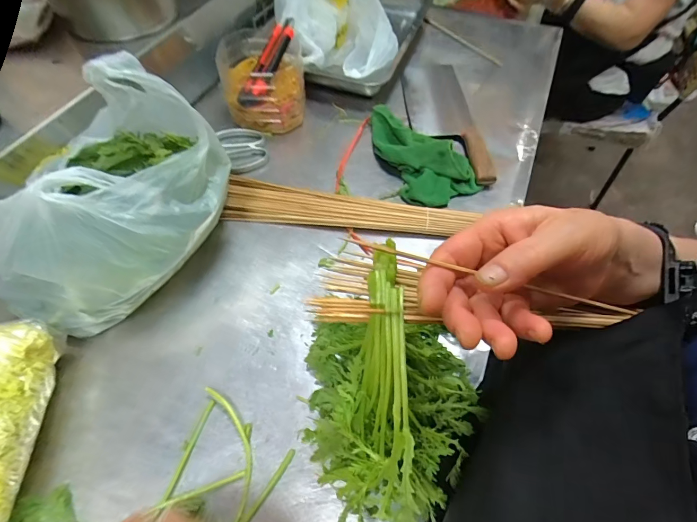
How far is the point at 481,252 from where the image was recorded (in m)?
0.214

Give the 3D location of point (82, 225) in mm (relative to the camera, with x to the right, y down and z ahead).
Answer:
(-248, -33, 359)

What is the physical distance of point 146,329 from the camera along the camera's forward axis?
0.454 metres

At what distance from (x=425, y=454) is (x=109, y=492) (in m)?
0.303

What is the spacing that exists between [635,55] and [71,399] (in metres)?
1.304

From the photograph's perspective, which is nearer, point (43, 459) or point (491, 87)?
point (43, 459)

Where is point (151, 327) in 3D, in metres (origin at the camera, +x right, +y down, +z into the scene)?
(-0.237, 0.081, 0.457)

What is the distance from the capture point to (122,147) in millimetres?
475

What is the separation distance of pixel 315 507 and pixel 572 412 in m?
0.253

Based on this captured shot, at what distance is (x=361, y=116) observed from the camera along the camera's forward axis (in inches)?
26.65

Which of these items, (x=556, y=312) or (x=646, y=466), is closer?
(x=646, y=466)

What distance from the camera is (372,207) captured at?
531 mm

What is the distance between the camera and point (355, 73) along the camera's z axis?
0.726 m

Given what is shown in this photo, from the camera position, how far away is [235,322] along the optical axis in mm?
459

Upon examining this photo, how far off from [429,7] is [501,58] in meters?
0.251

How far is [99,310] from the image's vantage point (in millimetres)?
414

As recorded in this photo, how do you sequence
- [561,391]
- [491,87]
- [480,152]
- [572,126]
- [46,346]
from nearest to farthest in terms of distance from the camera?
[561,391] < [46,346] < [480,152] < [491,87] < [572,126]

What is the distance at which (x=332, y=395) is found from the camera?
1.205 feet

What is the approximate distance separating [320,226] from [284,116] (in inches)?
9.24

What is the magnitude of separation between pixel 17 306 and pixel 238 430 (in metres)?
0.280

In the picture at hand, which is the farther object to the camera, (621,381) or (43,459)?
(43,459)

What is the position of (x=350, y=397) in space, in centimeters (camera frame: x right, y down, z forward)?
(0.2, 9.5, 25.6)

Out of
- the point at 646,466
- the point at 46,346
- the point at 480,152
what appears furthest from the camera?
the point at 480,152
